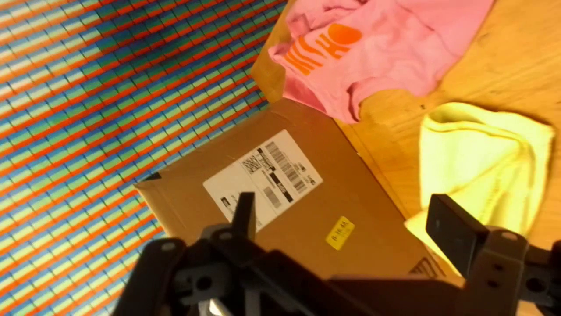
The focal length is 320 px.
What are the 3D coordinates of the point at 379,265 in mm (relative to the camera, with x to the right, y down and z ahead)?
(151, 162, 496)

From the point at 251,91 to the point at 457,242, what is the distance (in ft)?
2.877

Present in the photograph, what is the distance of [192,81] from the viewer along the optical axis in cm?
91.1

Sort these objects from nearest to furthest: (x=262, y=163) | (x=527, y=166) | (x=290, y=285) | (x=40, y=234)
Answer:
(x=290, y=285) → (x=527, y=166) → (x=262, y=163) → (x=40, y=234)

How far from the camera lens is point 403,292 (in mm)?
90

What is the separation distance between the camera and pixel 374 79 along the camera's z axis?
0.404m

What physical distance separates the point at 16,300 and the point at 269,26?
97.5 cm

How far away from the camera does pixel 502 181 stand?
29.4 cm

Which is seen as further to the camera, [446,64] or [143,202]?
[143,202]

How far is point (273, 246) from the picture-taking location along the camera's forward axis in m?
0.455

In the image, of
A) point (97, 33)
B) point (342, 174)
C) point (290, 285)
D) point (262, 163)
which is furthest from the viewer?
point (97, 33)

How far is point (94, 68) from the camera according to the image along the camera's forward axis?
2.740 feet

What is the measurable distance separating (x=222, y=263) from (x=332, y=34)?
0.319 metres

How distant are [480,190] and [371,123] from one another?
0.182 m

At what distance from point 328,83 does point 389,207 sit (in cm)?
22.5

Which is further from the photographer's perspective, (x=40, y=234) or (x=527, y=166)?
(x=40, y=234)

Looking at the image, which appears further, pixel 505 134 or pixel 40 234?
pixel 40 234

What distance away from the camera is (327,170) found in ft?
1.670

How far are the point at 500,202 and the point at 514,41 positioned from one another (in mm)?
154

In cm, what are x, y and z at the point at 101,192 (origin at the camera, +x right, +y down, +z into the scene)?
(-45.9, 8.3, 81.8)

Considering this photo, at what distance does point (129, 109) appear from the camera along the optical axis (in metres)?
0.854

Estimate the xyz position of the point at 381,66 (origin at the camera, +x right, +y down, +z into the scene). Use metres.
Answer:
(0.112, -0.105, 0.363)

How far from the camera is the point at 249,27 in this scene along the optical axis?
979 millimetres
